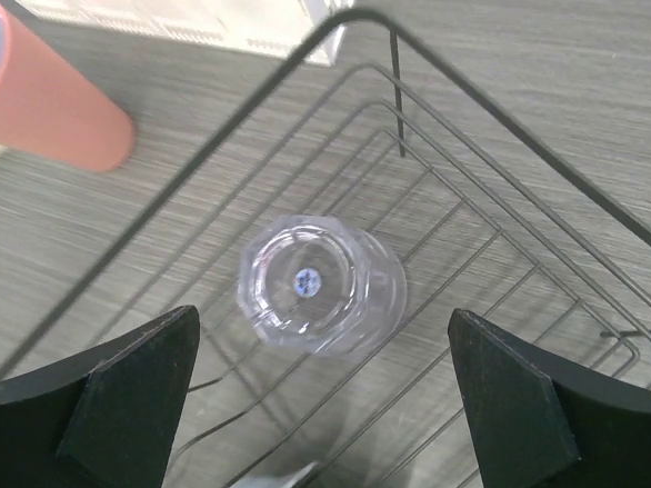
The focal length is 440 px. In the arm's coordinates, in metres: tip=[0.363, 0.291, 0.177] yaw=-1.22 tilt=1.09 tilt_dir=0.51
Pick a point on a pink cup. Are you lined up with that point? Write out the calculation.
Pink cup: at (34, 106)
Going straight down, the gripper lands at: (355, 326)
Gap right in the picture ≈ -0.210 m
Gap up in the picture ≈ 0.142 m
Picture right, in the arm's axes = (cos(yaw), sin(yaw)) = (cos(-1.22), sin(-1.22)) = (0.344, -0.939)
Picture up, in the arm's axes = (-sin(yaw), cos(yaw)) = (0.939, 0.344)
Move = gap right × picture right + gap up × picture up = -0.210 × (0.344, -0.939) + 0.142 × (0.939, 0.344) = (0.061, 0.246) m
Goal = tip + move = (0.363, 0.291) + (0.061, 0.246) = (0.424, 0.537) m
Distance to move = √(0.061² + 0.246²) = 0.253 m
Lined up (within 0.02 m)? 0.253 ≥ 0.02, so no
